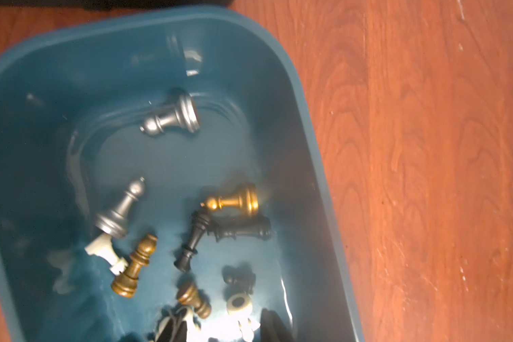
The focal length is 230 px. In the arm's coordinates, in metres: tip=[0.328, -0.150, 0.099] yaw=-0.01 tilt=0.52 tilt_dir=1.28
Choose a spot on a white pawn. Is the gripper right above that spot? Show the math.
White pawn: at (100, 247)
Where the gripper would land: (210, 261)
Error right in the image: about -0.076 m
Error up in the image: about 0.015 m
Image right, in the arm's axes = (cos(yaw), sin(yaw)) = (cos(-0.01), sin(-0.01)) = (1.000, -0.010)
Image up, in the arm's axes = (-sin(yaw), cos(yaw)) = (0.010, 1.000)
Move = error right * image right + error up * image up = -0.076 * (1.000, -0.010) + 0.015 * (0.010, 1.000) = (-0.076, 0.016) m
Goal = tip + move = (0.328, -0.150) + (-0.076, 0.016) = (0.252, -0.134) m
Length of the move = sqrt((-0.076)^2 + 0.016^2) = 0.078 m
Lined up (within 0.02 m)? 0.078 >= 0.02, so no
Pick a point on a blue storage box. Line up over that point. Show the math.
Blue storage box: at (55, 148)
Where the gripper would land: (210, 261)
Error right in the image: about -0.105 m
Error up in the image: about 0.078 m
Image right, in the arm's axes = (cos(yaw), sin(yaw)) = (cos(-0.01), sin(-0.01)) = (1.000, -0.010)
Image up, in the arm's axes = (-sin(yaw), cos(yaw)) = (0.010, 1.000)
Move = error right * image right + error up * image up = -0.105 * (1.000, -0.010) + 0.078 * (0.010, 1.000) = (-0.104, 0.079) m
Goal = tip + move = (0.328, -0.150) + (-0.104, 0.079) = (0.224, -0.071) m
Length of the move = sqrt((-0.104)^2 + 0.079^2) = 0.131 m
Lined up already (within 0.02 m)? 0.131 >= 0.02, so no
